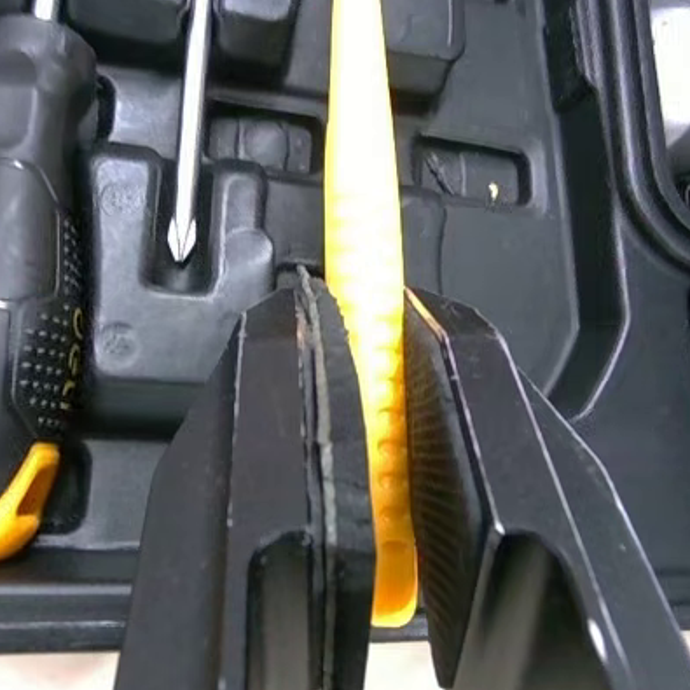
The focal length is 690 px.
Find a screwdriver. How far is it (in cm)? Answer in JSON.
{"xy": [364, 271], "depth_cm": 9.8}
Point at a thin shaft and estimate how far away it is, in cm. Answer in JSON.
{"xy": [46, 0], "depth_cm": 12.9}
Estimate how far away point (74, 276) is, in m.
0.117
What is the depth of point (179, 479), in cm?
6.1
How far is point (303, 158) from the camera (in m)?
0.148
